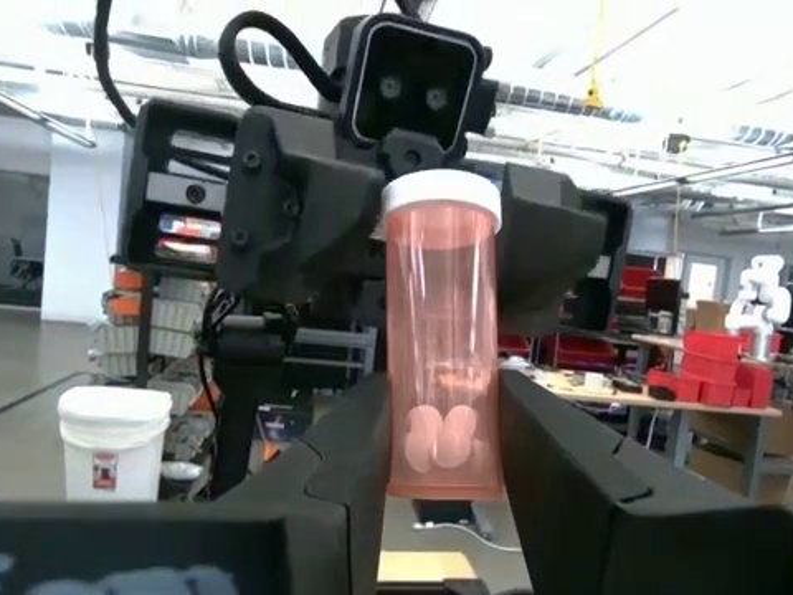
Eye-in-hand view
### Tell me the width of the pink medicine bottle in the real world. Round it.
0.02 m

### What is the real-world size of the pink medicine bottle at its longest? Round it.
0.06 m

